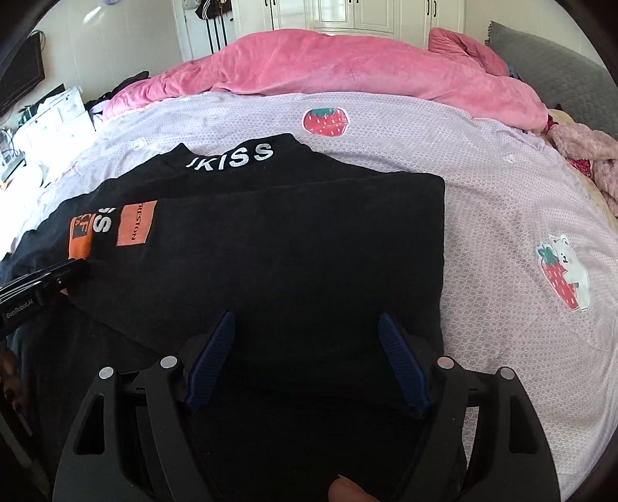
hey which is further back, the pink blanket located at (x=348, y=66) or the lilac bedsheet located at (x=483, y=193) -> Looks like the pink blanket.
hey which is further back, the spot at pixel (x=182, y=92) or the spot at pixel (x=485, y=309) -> Looks like the spot at pixel (x=182, y=92).
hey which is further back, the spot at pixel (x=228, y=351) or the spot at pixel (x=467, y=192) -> Looks like the spot at pixel (x=467, y=192).
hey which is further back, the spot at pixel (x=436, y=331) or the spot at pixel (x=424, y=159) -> Looks like the spot at pixel (x=424, y=159).
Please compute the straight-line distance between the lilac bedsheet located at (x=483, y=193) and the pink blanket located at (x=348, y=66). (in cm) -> Estimated: 29.0 cm.
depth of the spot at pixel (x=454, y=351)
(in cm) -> About 10.1 cm from the camera.
